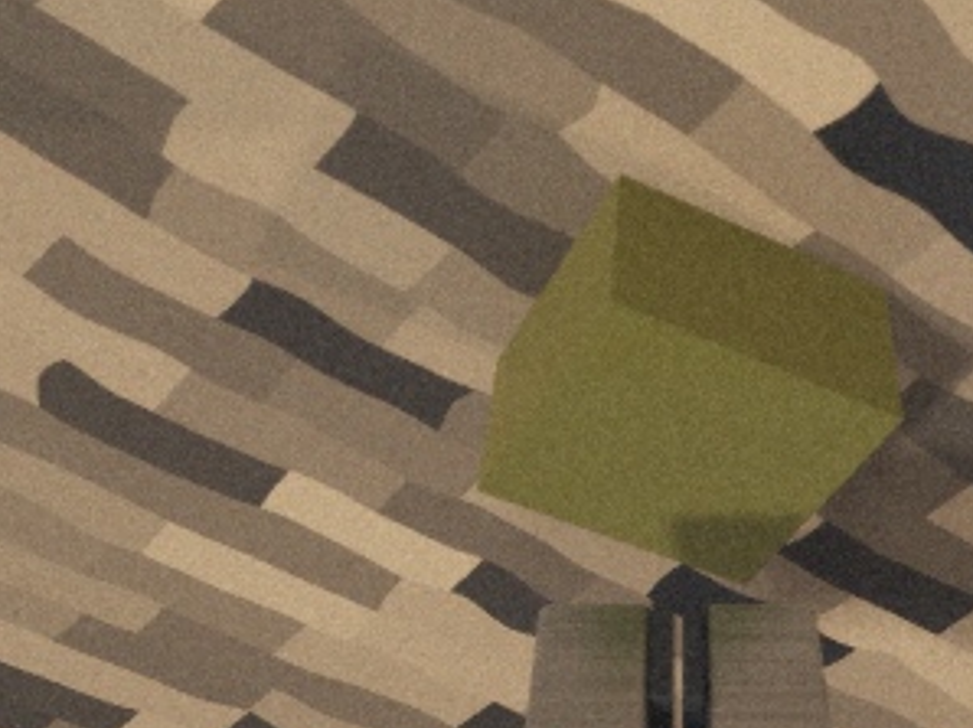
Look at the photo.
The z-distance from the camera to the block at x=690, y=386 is 6.8 in.
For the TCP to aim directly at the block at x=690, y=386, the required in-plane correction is 0.1 in right and 0.8 in up.
